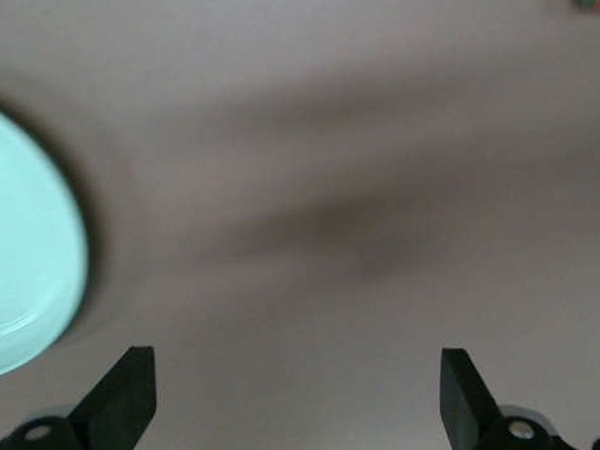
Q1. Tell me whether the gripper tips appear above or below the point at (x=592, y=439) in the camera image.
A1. above

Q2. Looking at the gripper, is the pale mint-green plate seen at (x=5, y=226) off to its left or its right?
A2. left

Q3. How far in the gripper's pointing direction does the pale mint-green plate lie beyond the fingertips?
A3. 14 centimeters

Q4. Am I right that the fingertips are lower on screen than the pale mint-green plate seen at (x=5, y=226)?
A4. yes

